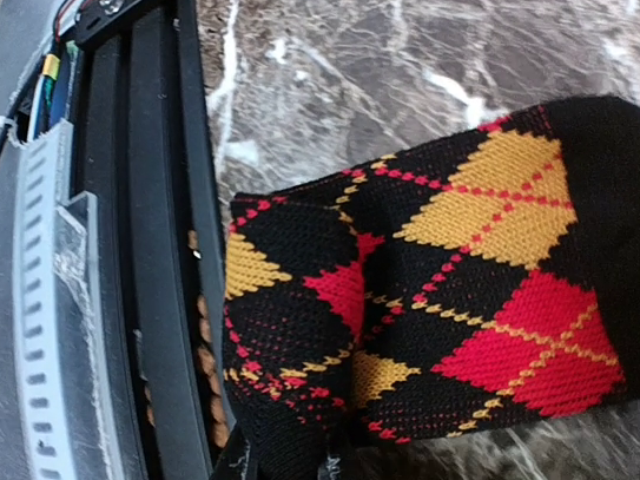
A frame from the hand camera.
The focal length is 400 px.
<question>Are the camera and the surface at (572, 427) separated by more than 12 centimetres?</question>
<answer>no</answer>
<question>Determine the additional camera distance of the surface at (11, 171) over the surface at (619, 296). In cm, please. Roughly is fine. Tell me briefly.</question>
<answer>11 centimetres behind.</answer>
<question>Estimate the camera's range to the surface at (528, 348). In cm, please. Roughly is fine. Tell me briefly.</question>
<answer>The camera is 8 centimetres from the surface at (528, 348).</answer>
